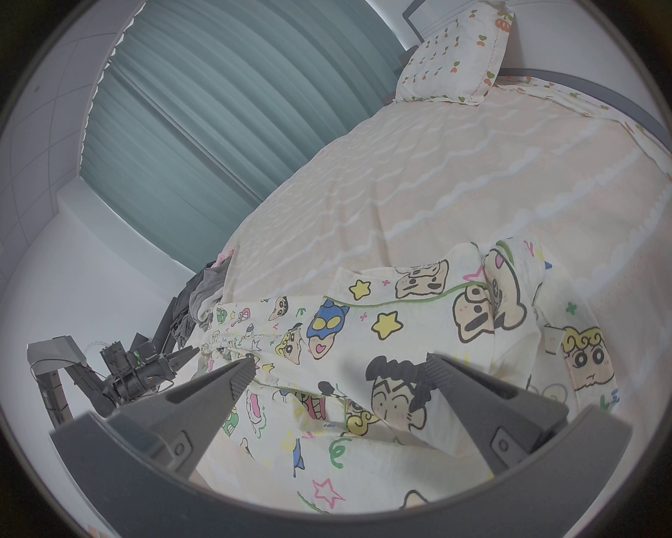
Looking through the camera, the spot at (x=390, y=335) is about 116 mm away.
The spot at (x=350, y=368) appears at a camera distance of 117 mm.
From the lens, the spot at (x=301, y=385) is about 151 mm away.
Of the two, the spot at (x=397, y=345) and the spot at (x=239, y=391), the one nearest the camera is the spot at (x=239, y=391).
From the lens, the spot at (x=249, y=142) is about 1177 mm away.
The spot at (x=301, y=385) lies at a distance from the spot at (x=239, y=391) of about 93 mm.
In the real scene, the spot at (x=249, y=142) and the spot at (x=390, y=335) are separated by 1665 mm, point to point.
